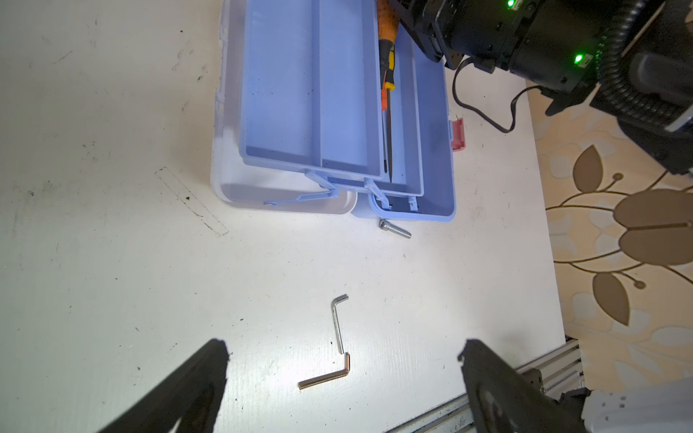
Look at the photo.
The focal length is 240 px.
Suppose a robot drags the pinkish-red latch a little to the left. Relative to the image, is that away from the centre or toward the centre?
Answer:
Toward the centre.
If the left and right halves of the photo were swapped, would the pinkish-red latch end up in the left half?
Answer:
Yes.
